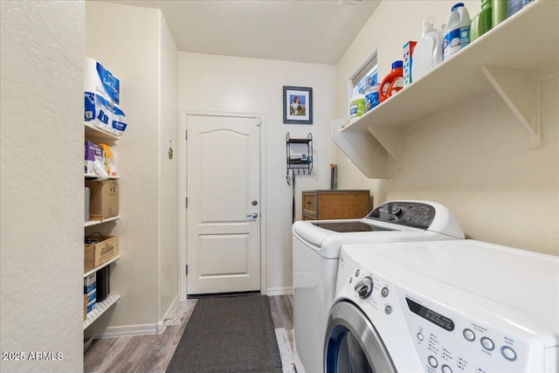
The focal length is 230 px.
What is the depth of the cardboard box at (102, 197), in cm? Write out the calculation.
Endpoints: (101, 180), (101, 220)
Real span ≈ 27.8 cm
Span in pixels = 220 - 180 = 40 px
Distance from the camera = focal length * real span / span in pixels = 230 * 27.8 / 40 = 159.8 cm
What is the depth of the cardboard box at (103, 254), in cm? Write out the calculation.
Endpoints: (95, 233), (95, 268)
Real span ≈ 25.2 cm
Span in pixels = 268 - 233 = 35 px
Distance from the camera = focal length * real span / span in pixels = 230 * 25.2 / 35 = 165.6 cm
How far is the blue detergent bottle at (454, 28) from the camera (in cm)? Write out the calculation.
Endpoints: (458, 3), (455, 53)
Real span ≈ 17.3 cm
Span in pixels = sqrt((458 - 455)^2 + (53 - 3)^2) = 50 px
Distance from the camera = focal length * real span / span in pixels = 230 * 17.3 / 50 = 79.6 cm
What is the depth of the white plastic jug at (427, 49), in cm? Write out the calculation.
Endpoints: (427, 18), (426, 73)
Real span ≈ 22.1 cm
Span in pixels = sqrt((427 - 426)^2 + (73 - 18)^2) = 55 px
Distance from the camera = focal length * real span / span in pixels = 230 * 22.1 / 55 = 92.4 cm
